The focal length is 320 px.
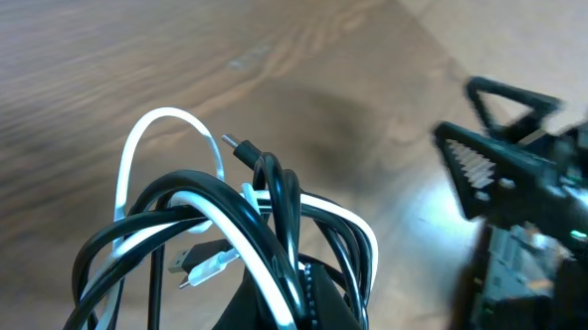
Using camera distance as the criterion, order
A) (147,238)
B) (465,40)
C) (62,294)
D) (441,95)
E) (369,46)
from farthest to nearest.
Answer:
1. (465,40)
2. (441,95)
3. (369,46)
4. (62,294)
5. (147,238)

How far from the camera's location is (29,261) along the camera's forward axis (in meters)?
0.228

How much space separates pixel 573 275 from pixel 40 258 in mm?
453

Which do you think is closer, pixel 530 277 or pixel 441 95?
pixel 530 277

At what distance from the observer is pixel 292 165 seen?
0.384m

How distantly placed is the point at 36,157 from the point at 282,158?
23.3cm

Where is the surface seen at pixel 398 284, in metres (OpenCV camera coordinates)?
(0.123, 0.141, 0.378)

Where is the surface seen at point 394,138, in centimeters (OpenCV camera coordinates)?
(15.6, -4.1, 50.5)

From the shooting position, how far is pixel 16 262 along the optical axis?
0.735ft

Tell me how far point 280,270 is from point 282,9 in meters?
0.529

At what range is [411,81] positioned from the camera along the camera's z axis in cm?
61.4

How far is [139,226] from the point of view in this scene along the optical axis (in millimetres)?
98

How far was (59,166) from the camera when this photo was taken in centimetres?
26.6

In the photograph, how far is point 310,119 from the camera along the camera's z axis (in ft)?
1.429

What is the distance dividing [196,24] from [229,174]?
0.216 meters

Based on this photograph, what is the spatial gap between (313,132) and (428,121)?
26.2 cm

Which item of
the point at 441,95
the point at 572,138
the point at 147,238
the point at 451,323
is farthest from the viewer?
the point at 441,95

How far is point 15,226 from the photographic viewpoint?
0.234 m

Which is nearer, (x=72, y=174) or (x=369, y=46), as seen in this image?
(x=72, y=174)

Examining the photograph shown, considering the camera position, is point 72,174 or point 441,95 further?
point 441,95

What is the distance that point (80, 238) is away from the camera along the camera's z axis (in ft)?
0.817

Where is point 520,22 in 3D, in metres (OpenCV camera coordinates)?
(0.456, -0.287, 0.655)

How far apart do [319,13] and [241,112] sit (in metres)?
0.298
